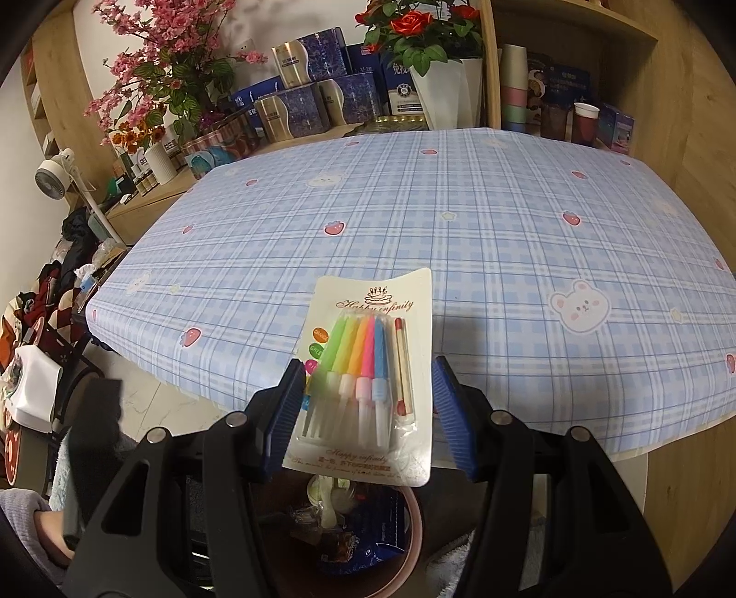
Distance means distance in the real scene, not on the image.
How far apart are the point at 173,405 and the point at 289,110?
103.9 cm

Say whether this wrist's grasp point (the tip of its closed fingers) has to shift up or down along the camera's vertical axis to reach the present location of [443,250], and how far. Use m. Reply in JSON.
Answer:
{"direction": "up", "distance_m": 0.082}

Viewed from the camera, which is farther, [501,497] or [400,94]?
[400,94]

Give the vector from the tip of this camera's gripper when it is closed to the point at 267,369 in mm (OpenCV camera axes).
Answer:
(-86, 25, 92)

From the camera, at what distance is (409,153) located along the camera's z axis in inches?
17.90

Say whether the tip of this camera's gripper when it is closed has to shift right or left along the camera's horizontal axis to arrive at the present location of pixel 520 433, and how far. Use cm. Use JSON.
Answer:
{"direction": "right", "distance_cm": 4.1}

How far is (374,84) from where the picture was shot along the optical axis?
644mm

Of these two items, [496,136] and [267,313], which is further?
[496,136]

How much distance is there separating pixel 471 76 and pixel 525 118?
16.1 cm

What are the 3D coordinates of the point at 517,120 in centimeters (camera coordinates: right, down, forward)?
(33.3, -39.0, 48.1)

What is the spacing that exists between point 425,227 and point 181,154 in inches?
52.30

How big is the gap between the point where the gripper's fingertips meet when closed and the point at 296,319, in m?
0.141

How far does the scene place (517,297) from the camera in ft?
0.726

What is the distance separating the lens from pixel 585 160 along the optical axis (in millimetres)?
377

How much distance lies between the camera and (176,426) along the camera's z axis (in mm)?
701

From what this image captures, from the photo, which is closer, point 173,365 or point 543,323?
point 543,323

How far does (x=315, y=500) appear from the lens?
376 mm

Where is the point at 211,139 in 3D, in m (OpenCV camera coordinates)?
(-0.474, -0.470, 0.664)

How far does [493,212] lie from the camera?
30.3cm

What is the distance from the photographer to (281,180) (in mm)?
481

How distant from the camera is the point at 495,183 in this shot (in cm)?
34.6

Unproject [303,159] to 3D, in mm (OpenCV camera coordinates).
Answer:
(-136, -284, 536)

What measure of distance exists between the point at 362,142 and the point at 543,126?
0.444m

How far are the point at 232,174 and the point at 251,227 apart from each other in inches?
13.10

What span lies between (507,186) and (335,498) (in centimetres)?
54.1

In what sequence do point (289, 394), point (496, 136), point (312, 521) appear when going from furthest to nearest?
point (496, 136), point (312, 521), point (289, 394)

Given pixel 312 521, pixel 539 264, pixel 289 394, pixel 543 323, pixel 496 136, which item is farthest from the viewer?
pixel 496 136
